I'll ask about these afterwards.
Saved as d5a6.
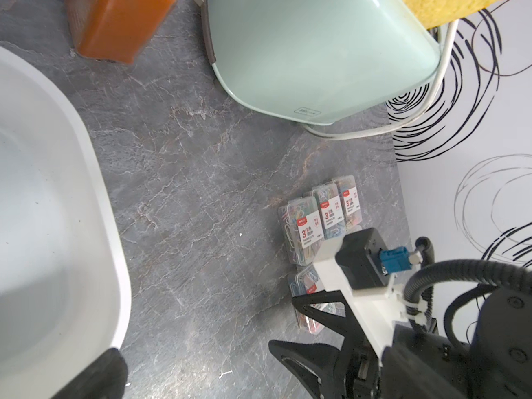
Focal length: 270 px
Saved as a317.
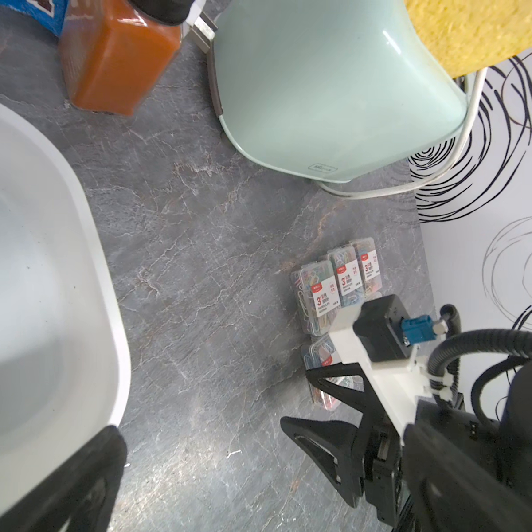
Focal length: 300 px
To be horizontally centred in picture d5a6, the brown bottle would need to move right.
